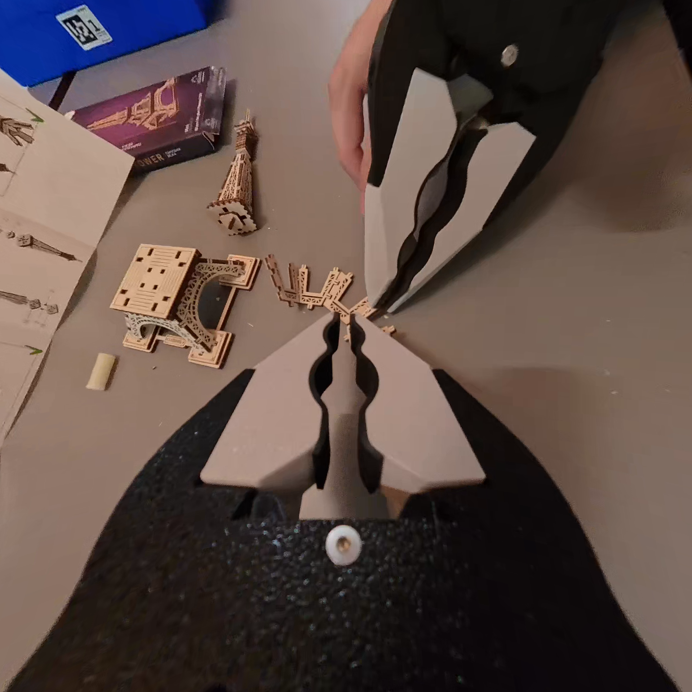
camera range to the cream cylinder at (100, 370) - 20.2 centimeters.
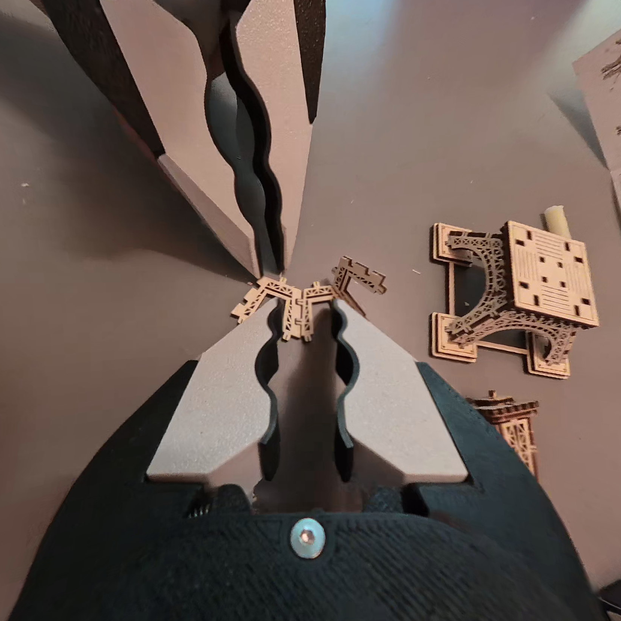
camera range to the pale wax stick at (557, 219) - 20.6 centimeters.
